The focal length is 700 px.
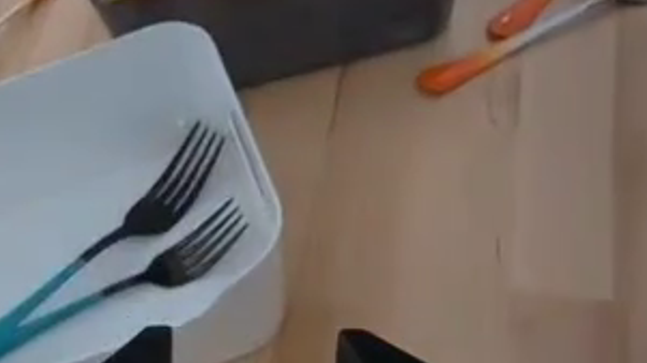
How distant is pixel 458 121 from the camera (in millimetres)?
373

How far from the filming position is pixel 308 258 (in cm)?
33.1

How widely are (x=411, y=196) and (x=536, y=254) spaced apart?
0.202ft

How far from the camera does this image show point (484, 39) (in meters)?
0.405

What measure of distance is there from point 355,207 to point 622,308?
12.1 centimetres

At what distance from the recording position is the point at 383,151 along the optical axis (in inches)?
14.39

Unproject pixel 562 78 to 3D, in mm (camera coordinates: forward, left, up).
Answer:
(384, -118, 51)

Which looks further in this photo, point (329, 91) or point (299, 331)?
point (329, 91)

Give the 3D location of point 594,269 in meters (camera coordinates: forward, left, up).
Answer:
(0.320, -0.114, -0.039)

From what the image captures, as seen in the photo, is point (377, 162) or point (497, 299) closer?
point (497, 299)

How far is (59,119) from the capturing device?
0.322m

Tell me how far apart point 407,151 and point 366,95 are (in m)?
0.043

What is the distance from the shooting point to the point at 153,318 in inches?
12.31

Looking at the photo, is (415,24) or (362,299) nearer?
(362,299)

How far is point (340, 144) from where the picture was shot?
0.369 meters

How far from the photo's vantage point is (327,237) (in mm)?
337

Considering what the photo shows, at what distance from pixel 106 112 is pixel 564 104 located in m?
0.226

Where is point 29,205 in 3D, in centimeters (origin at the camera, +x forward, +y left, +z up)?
(35.2, 15.6, -1.2)

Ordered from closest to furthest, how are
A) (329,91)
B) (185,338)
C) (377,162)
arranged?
(185,338), (377,162), (329,91)

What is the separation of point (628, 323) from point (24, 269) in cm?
27.5

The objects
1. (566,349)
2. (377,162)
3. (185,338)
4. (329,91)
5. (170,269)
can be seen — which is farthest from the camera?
(329,91)

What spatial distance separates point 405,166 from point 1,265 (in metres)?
0.211

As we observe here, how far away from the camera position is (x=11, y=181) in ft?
1.114
